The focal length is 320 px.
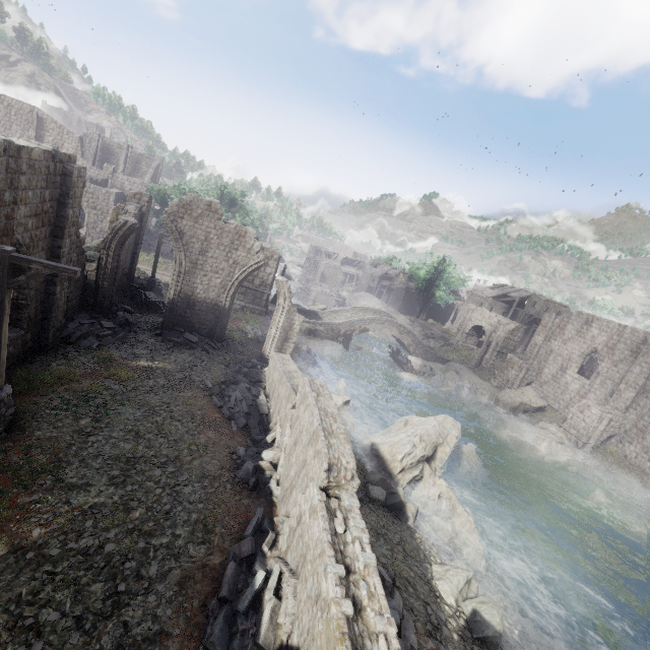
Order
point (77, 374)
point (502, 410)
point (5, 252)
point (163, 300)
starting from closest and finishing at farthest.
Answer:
point (5, 252)
point (77, 374)
point (163, 300)
point (502, 410)

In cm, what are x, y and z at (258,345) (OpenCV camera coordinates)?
(-469, 147, 2289)

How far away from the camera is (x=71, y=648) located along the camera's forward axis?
4.95m

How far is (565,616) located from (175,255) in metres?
23.2

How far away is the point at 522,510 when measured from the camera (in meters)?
18.5

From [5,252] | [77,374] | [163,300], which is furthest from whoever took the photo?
[163,300]

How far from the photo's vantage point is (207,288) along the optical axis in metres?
18.0

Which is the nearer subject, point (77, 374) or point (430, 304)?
point (77, 374)

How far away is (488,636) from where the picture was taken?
8.40 metres

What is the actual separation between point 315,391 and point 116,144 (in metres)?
65.7

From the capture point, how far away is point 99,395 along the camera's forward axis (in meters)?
11.0

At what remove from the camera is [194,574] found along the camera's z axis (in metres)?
6.49

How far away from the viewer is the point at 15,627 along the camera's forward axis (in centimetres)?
498

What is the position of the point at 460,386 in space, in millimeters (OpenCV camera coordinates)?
(14432, 6540, 34594)

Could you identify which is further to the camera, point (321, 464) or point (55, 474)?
point (55, 474)

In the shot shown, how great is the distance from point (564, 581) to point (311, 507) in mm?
15760

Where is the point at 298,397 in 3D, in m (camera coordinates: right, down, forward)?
(-0.87, 2.35, 10.54)

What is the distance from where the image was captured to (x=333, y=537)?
5.38 metres

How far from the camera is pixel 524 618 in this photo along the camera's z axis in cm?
1112

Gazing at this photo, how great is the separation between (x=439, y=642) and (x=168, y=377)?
12.2 meters

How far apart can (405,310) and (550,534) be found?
179ft

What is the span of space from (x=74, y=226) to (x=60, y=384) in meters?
5.91

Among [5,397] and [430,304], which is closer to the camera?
[5,397]
